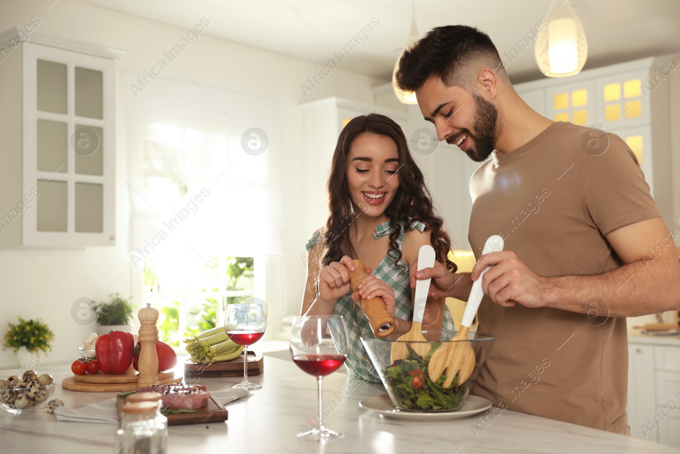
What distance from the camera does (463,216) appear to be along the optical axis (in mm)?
5020

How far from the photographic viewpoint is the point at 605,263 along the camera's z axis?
127 centimetres

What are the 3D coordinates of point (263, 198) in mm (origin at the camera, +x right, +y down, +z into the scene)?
(-524, -196, 4000)

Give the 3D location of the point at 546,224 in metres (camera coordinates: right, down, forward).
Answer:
(0.46, -0.01, 1.31)

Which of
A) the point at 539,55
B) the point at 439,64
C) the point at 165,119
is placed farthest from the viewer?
the point at 165,119

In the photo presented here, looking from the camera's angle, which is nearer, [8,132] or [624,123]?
[8,132]

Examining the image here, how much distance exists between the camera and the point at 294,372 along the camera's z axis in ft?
5.37

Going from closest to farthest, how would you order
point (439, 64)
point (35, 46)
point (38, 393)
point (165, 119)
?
point (38, 393) < point (439, 64) < point (35, 46) < point (165, 119)

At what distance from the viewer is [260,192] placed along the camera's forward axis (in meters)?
3.98

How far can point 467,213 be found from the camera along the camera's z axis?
5.00m

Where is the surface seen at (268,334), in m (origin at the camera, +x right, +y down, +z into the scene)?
(-0.51, 0.76, 4.12)

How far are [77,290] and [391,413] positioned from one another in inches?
104

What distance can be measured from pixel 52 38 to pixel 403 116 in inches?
108

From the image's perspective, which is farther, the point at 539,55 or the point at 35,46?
the point at 35,46

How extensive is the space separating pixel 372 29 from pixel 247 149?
1.14 metres

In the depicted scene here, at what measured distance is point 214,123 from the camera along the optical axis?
12.4 feet

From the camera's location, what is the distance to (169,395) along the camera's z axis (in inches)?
41.8

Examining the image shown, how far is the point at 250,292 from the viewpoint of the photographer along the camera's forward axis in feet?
13.4

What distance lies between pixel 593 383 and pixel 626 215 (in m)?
0.37

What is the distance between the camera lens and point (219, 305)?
3.89 meters

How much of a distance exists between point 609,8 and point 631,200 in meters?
2.81

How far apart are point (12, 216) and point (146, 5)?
145 cm
